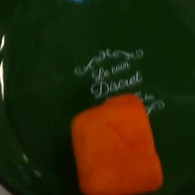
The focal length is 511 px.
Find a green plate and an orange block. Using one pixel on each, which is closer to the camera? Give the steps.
Green plate: pixel (32, 74), depth ≈ 38.7 cm
Orange block: pixel (117, 158), depth ≈ 31.0 cm
Depths: 31.0 < 38.7
Answer: orange block
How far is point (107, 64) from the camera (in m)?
0.390
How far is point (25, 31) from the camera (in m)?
0.395
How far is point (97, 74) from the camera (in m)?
0.387
